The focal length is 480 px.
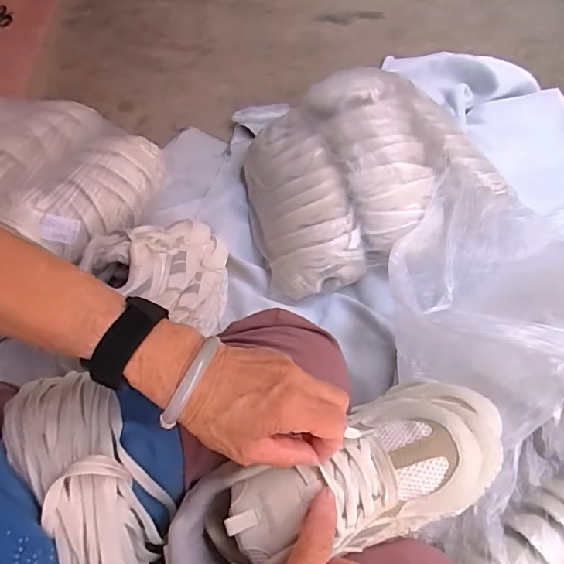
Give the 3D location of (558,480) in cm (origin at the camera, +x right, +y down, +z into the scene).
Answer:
(32.5, 23.2, 56.8)

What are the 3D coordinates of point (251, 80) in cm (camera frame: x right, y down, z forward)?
(-8.1, -53.3, 124.8)

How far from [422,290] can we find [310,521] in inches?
21.47

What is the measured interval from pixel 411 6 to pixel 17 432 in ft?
5.012

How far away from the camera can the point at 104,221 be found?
823 mm

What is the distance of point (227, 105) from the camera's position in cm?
123.6

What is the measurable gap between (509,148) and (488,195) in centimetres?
41.7

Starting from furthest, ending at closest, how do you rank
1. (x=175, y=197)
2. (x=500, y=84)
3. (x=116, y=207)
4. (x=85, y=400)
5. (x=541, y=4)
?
(x=541, y=4)
(x=500, y=84)
(x=175, y=197)
(x=116, y=207)
(x=85, y=400)

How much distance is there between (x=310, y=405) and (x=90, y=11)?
1.610 m

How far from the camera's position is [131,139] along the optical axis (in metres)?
0.866

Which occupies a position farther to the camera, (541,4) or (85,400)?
(541,4)

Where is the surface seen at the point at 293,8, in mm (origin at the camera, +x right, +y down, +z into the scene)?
(34, -814, 1398)

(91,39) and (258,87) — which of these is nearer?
(258,87)

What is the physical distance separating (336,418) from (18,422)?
248 mm

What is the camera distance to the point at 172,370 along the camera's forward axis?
1.010ft

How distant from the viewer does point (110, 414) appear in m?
0.372

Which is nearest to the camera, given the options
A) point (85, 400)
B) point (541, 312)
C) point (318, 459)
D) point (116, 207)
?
point (318, 459)

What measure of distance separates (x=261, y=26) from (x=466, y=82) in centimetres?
66.8

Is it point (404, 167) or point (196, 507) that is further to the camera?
point (404, 167)

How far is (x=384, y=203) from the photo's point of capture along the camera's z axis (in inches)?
32.51

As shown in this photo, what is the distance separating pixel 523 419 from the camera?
0.542 meters

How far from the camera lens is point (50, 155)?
83.6 centimetres

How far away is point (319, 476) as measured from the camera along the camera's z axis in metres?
0.348
